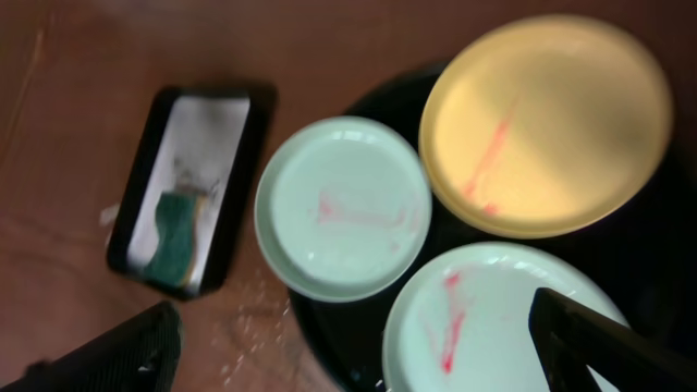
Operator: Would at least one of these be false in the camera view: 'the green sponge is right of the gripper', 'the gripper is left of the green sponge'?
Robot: yes
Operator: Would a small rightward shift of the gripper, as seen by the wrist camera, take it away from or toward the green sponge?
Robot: away from
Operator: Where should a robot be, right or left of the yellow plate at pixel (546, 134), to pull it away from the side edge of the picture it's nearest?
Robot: left
